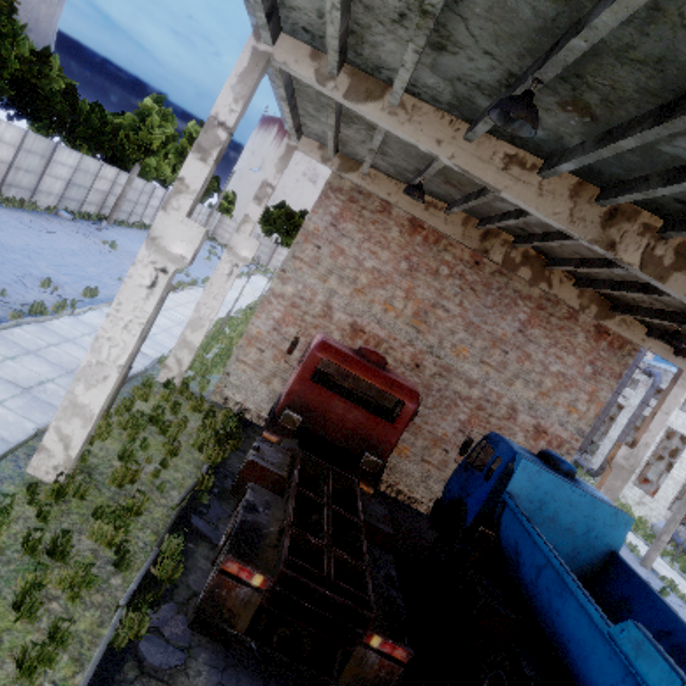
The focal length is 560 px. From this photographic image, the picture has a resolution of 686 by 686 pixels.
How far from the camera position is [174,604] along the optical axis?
316 inches

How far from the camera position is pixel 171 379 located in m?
16.0

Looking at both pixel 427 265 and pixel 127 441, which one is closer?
pixel 127 441

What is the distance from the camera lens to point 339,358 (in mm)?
12942

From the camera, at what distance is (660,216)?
887cm

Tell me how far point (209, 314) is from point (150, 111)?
3687 centimetres

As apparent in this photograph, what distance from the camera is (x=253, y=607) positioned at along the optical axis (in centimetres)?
737

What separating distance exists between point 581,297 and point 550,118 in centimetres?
992

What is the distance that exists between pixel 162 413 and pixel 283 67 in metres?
8.32

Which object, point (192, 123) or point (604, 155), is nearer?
point (604, 155)

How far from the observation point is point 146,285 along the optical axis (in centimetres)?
870

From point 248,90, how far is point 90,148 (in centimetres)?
3541

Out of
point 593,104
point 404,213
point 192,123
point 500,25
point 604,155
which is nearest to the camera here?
point 500,25

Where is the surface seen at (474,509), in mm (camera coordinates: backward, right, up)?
(-12756, 2929, -3700)

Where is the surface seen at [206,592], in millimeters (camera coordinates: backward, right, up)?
(-7306, -1769, -3192)

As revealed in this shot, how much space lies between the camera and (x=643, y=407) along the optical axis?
149 feet

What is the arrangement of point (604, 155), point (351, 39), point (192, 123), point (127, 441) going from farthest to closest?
point (192, 123)
point (127, 441)
point (351, 39)
point (604, 155)

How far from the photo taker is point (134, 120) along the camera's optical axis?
1823 inches

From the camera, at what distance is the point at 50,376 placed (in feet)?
41.5

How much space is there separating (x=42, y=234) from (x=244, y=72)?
21.2 metres

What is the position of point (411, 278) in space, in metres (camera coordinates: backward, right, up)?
(-16.54, 2.00, 1.94)

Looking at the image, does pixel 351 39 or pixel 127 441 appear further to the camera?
pixel 127 441

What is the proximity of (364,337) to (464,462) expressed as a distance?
461 centimetres
